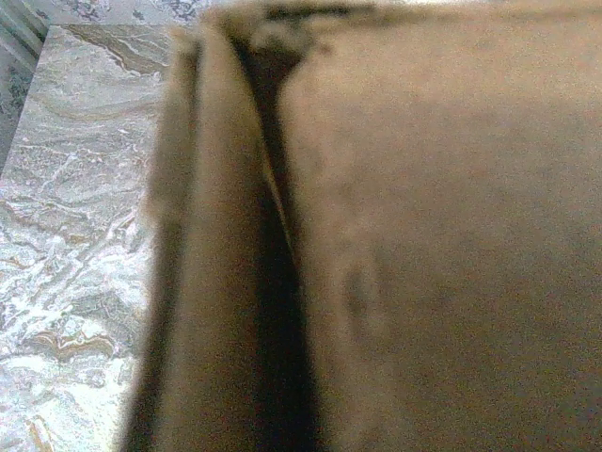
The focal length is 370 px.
<question>Q: distance between the point at 57,258 and the point at 39,108 in cm?</question>
<answer>17.8</answer>
<question>Depth of the point at 57,258 from the viewer in cm?</question>
<answer>35.3</answer>
<question>Is the point at 39,108 less than 88 centimeters from the camera? Answer yes or no.</question>
<answer>Yes.</answer>
<question>distance camera the point at 8,224
Report lengths in cm.</question>
<answer>36.6</answer>
<question>Where along the depth axis is the point at 157,110, counting from the camera in cm?</question>
<answer>39.6</answer>
<question>At what distance from the camera does the point at 62,174 appear in cm?</question>
<answer>38.0</answer>
